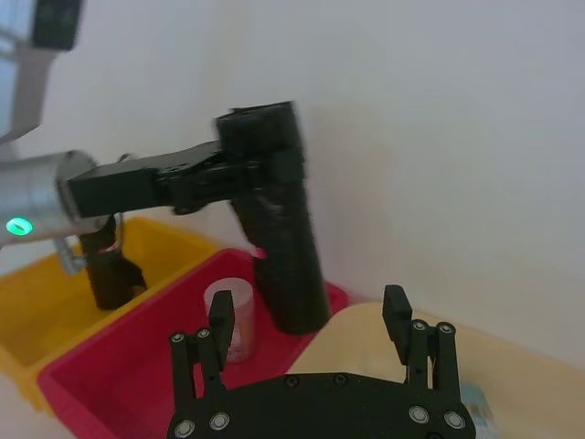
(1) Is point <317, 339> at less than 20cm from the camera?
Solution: no
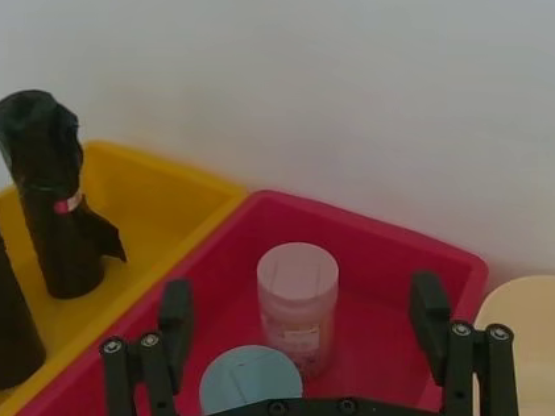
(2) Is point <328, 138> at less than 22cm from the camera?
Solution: no
